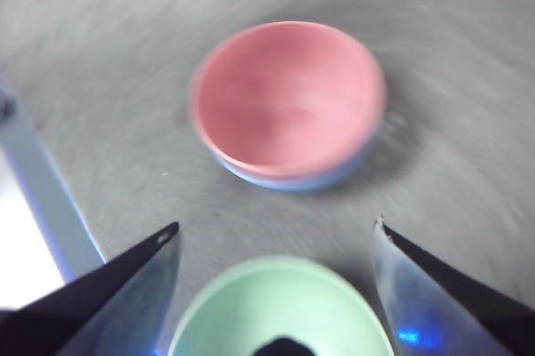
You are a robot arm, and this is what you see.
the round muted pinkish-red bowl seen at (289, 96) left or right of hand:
right
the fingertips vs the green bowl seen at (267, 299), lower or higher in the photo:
higher
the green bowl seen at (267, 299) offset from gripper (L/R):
0.8 cm to the left
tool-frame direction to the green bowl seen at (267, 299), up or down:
down
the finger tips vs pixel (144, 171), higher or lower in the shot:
lower
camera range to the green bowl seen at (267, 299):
31.9 cm
